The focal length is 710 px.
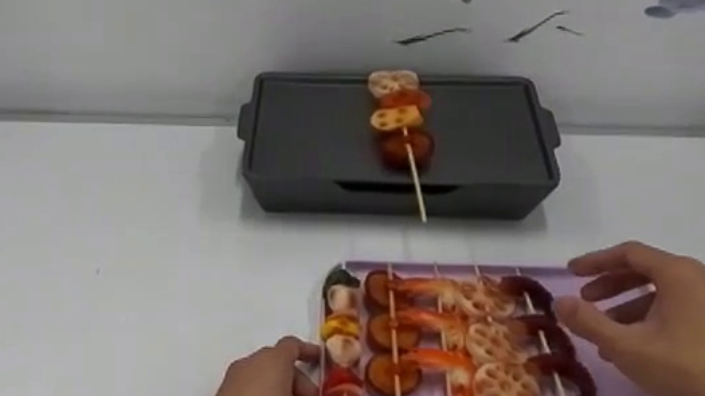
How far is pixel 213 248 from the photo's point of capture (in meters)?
0.72

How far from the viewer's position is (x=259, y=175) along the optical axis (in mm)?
705

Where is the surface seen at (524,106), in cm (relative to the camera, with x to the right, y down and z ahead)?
(18.4, -9.9, 80.4)

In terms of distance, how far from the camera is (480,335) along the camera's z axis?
642 millimetres

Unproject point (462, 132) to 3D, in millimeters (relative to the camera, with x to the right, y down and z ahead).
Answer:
(113, -69, 771)

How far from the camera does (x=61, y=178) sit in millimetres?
779

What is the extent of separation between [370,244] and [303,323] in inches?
4.87

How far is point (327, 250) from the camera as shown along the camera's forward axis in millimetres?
730

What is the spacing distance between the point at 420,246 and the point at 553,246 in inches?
5.22

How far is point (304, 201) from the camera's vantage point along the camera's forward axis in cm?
72.5

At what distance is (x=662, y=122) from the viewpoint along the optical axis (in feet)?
3.01

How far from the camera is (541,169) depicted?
0.73m

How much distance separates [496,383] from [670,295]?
0.554 feet

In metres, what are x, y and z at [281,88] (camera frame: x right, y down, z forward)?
(-0.080, -0.123, 0.796)

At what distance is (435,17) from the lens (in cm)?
81.7
